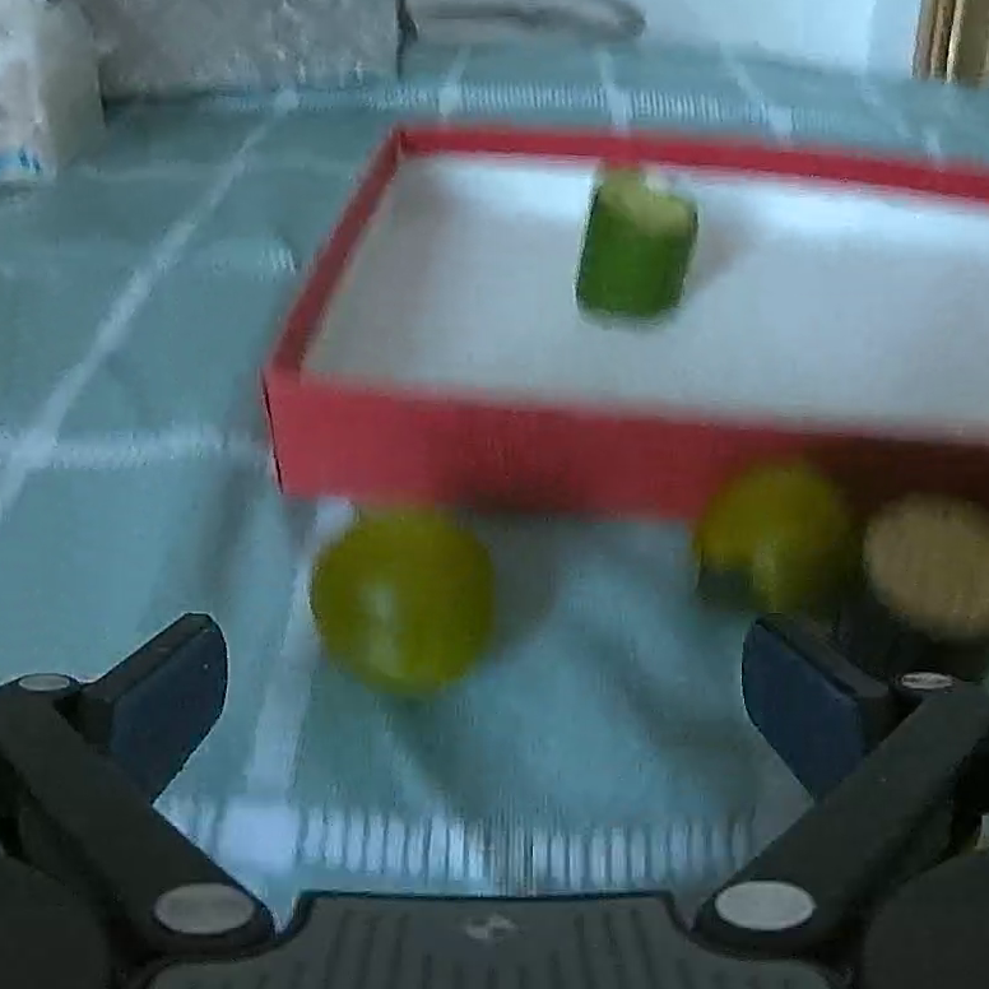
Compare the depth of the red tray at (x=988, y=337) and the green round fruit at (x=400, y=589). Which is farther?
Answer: The red tray.
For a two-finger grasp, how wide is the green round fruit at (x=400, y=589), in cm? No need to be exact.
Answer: 3 centimeters.
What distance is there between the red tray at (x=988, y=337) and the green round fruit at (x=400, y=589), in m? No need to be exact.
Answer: 0.24 meters.
